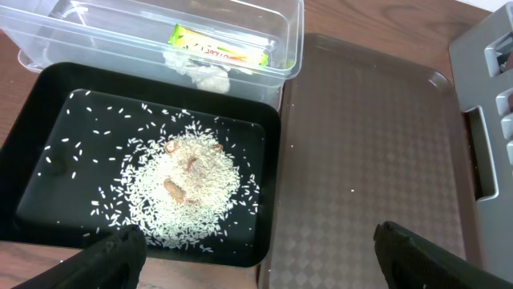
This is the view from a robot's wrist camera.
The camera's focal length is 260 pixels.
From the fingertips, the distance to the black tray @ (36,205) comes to 0.288 metres.
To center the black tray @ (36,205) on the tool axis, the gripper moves 0.230 metres to the left and 0.101 metres down.
